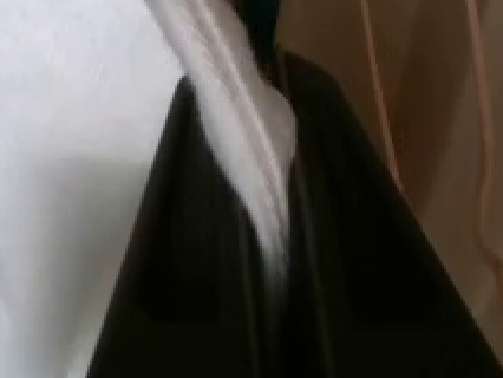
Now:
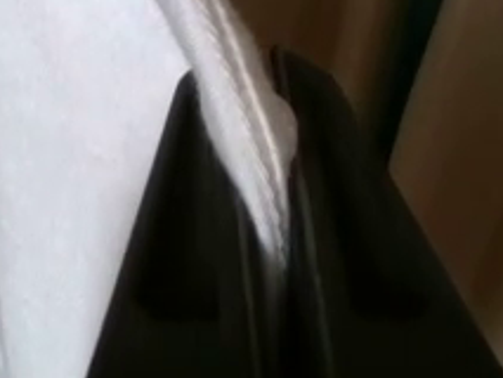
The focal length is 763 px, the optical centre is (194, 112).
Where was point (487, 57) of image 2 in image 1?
[330, 57]
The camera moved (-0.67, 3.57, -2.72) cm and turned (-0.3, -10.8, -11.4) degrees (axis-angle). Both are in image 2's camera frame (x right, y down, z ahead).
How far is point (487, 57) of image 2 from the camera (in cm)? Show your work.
In image 1: (330, 57)
Lens distortion: small
Without the rotation = (330, 57) rotated by (0.3, 10.8, 11.4) degrees = (494, 94)
Shift in y = 94 - 57 = 37 px
Pixels from centre = 94 - 112 = -18 px
Depth = (focal length · move down - pixels from centre · move ahead) / shift = (763 · 3.57 - (-18) · (-2.72)) / 37 = (2723.91 - 48.96) / 37 = 2674.95 / 37 = 72.3 cm
